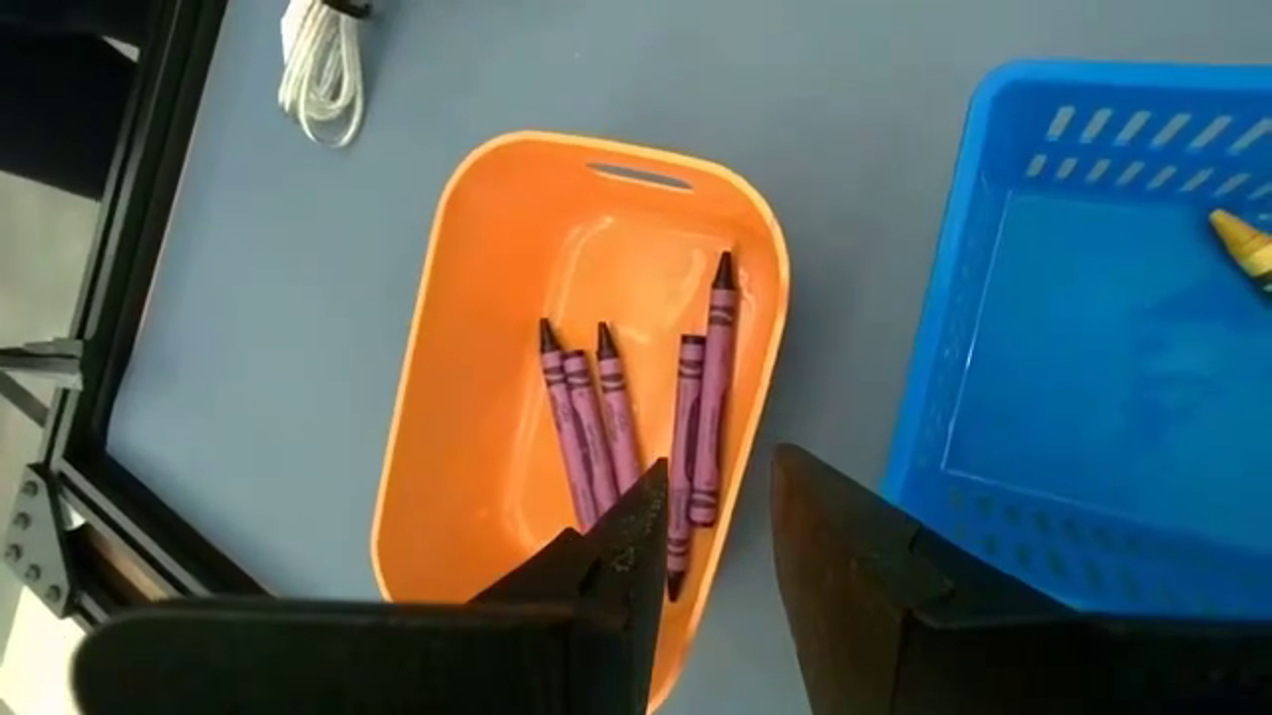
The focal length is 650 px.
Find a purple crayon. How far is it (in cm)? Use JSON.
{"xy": [722, 316], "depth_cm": 20.7}
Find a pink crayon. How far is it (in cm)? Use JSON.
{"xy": [690, 340], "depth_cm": 21.1}
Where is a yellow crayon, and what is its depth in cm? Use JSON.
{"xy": [1229, 229], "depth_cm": 16.1}
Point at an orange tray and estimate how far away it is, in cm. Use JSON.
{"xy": [585, 227], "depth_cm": 22.7}
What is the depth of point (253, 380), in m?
0.30
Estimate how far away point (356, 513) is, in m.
0.28
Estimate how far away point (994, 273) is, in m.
0.18
